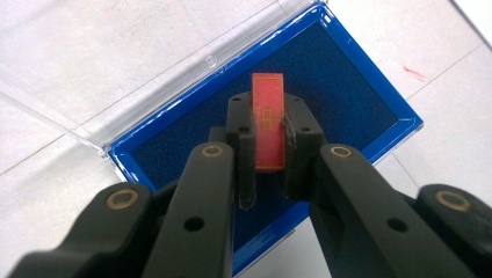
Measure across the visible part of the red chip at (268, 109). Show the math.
Actual span ≈ 3.9 cm
Opposite edges: (268, 73), (268, 170)
Span in the image = 170 − 73 = 97 px
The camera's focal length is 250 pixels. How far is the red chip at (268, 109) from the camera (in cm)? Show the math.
Depth = focal length × actual span / span in the image = 250 × 3.9 / 97 = 10.1 cm
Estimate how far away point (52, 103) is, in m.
0.135
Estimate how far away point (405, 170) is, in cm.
13.7
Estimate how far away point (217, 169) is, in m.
0.071
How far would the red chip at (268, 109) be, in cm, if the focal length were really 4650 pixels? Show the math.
Depth = focal length × actual span / span in the image = 4650 × 3.9 / 97 = 187.0 cm
